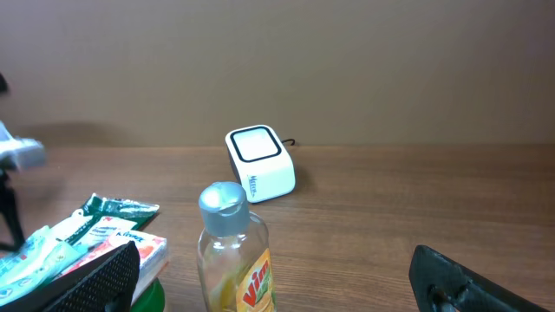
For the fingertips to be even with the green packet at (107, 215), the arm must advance 28.5 cm.
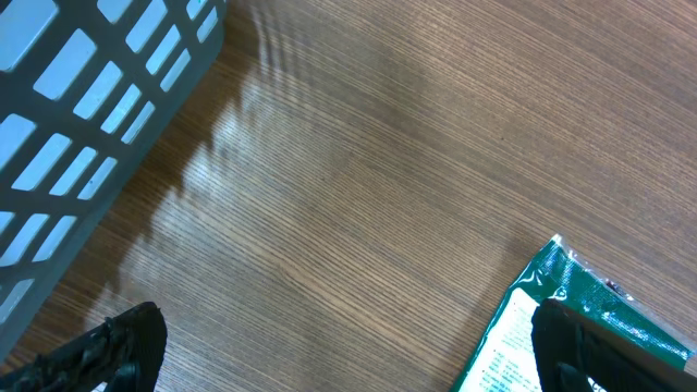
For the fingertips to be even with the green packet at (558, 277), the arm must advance 12.8 cm.
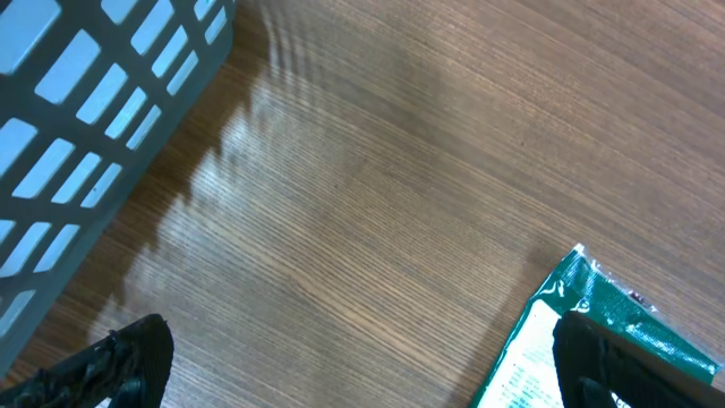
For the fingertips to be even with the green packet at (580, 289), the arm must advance 12.8 cm.
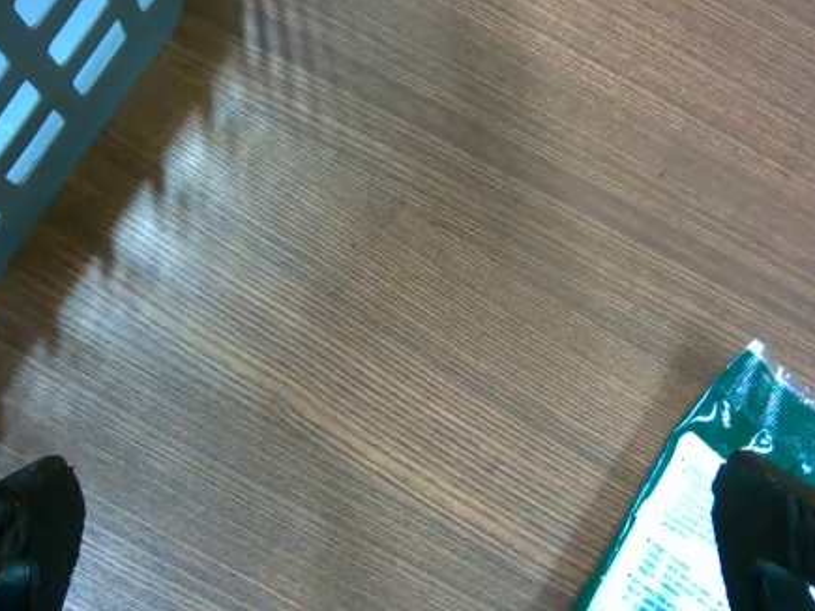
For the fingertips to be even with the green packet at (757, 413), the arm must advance 12.8 cm.
